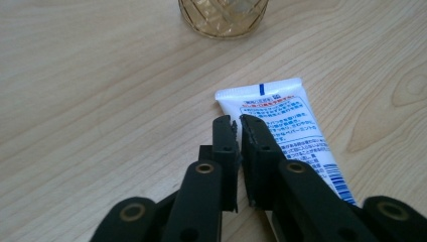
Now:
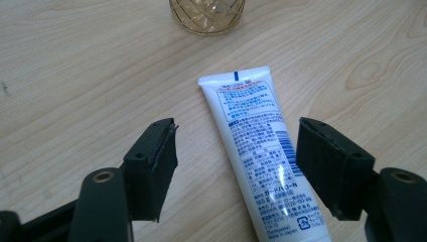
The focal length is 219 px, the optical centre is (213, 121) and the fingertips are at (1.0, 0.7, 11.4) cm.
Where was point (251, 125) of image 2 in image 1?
[291, 156]
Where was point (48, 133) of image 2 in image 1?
[20, 161]
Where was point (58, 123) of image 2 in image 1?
[35, 148]
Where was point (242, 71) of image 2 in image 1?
[269, 83]
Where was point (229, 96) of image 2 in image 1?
[256, 115]
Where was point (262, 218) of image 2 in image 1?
out of view
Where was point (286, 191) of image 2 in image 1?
out of view
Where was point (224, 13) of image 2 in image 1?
[245, 13]
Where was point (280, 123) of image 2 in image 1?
[327, 153]
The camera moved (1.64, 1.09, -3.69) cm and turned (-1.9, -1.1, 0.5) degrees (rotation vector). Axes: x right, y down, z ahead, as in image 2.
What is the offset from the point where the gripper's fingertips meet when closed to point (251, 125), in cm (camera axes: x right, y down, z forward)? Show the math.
In image 1: (291, 156)
Lens distortion: small
With the camera's turn undone = (291, 156) rotated by (1.9, 1.1, -0.5) degrees = (296, 148)
Parallax in x = 296 - 251 = 45 px
Pixels from centre = 296 - 213 = 83 px
Depth = (focal length * move right - pixels from centre * move ahead) / parallax = (219 * 1.64 - 83 * (-3.69)) / 45 = (359.16 - (-306.27)) / 45 = 665.43 / 45 = 14.8 cm
Right of the camera = (x - centre x) * depth / focal length = (251 - 213) * 14.8 / 219 = 2.6 cm
Down from the camera = (y - centre y) * depth / focal length = (125 - 121) * 14.8 / 219 = 0.3 cm
From the fingertips = (right, down, depth) - fingertips = (2.6, 0.3, 14.8) - (1.0, 0.7, 11.4) = (1.6, -0.4, 3.4) cm
Would the fingertips close on that exact spot? no
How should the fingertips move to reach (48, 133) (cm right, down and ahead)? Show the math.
In image 1: (20, 161)
Lens distortion: small
With the camera's turn undone = (20, 161) rotated by (1.9, 1.1, -0.5) degrees = (29, 155)
Parallax in y = 155 - 133 = 22 px
Pixels from centre = 155 - 121 = 34 px
Depth = (focal length * move down - pixels from centre * move ahead) / parallax = (219 * 1.09 - 34 * (-3.69)) / 22 = (238.71 - (-125.46)) / 22 = 364.17 / 22 = 16.6 cm
Right of the camera ~ -12.7 cm
Down from the camera ~ 0.9 cm
From the fingertips = (right, down, depth) - fingertips = (-12.7, 0.9, 16.6) - (1.0, 0.7, 11.4) = (-13.7, 0.2, 5.2) cm
Would the fingertips close on that exact spot? no
